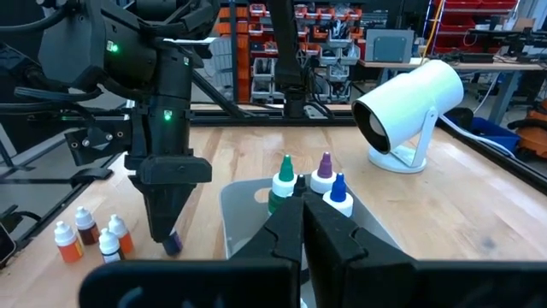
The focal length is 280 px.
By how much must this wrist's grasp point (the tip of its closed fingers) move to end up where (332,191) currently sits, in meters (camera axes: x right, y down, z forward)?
(0.041, 0.014, 0.137)

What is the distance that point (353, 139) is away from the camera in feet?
1.993

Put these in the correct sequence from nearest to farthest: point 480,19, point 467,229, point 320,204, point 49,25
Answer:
1. point 320,204
2. point 49,25
3. point 467,229
4. point 480,19

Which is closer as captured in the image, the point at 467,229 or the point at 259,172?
the point at 467,229

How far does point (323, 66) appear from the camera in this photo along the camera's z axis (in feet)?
6.973

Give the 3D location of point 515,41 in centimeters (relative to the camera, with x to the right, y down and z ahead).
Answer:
(233.6, -110.1, 265.1)

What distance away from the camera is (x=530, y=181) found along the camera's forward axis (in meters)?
0.455

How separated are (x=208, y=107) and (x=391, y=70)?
1.897 metres

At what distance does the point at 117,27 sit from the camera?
219 mm

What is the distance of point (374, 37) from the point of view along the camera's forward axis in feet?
6.642

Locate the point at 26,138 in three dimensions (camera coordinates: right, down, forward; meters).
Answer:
(-1.987, -0.137, 2.190)

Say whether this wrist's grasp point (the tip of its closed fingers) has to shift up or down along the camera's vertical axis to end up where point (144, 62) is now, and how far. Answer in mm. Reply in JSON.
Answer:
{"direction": "up", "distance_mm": 101}

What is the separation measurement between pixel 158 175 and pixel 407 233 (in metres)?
0.304

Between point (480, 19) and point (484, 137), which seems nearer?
point (484, 137)

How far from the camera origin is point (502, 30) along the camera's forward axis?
11.232ft

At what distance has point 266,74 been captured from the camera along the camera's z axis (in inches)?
83.91

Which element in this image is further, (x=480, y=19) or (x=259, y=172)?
(x=480, y=19)

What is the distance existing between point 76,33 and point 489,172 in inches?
24.31

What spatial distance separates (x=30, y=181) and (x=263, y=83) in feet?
5.861

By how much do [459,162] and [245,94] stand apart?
6.995ft

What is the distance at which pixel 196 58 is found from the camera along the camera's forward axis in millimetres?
320

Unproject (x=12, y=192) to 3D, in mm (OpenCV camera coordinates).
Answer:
(-1725, 248, 1798)

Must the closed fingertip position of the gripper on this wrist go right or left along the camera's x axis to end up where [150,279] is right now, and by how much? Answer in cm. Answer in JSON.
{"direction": "left", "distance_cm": 2.7}

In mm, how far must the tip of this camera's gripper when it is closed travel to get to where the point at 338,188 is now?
141

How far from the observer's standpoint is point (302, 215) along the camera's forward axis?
0.084m

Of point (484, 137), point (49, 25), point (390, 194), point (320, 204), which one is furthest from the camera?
point (484, 137)

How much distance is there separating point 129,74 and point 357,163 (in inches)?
15.89
